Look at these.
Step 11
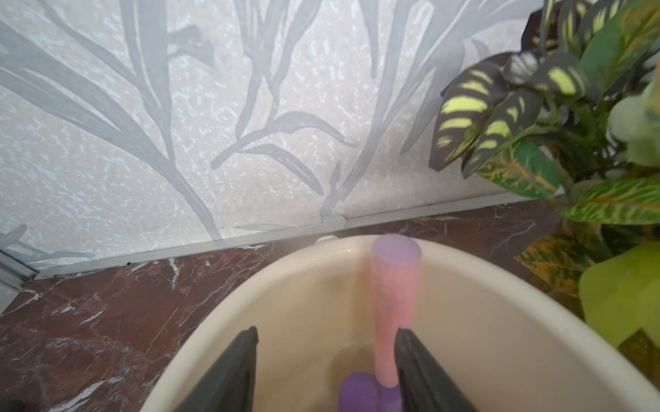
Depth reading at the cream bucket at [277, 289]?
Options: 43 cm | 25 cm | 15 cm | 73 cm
15 cm
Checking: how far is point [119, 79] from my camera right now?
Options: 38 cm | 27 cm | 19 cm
27 cm
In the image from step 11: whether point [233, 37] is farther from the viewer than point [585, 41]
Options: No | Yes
Yes
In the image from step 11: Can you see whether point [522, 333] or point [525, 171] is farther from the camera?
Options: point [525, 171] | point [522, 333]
point [525, 171]
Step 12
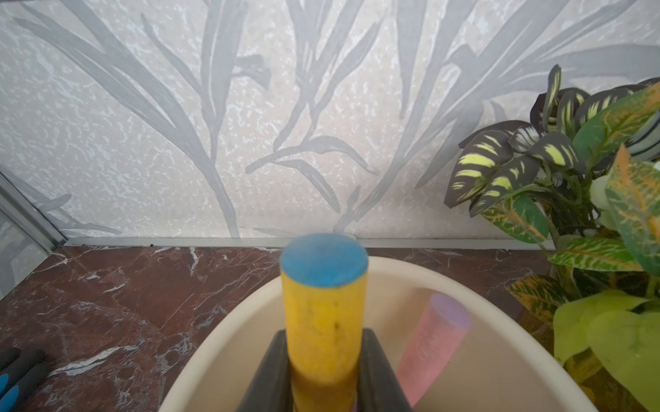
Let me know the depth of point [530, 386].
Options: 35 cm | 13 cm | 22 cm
13 cm
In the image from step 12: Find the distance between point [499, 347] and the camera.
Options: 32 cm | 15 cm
15 cm
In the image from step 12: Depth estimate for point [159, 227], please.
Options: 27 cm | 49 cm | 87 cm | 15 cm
49 cm
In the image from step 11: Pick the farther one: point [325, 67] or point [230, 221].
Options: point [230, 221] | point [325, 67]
point [230, 221]
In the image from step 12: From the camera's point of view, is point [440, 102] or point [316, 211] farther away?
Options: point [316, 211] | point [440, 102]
point [316, 211]
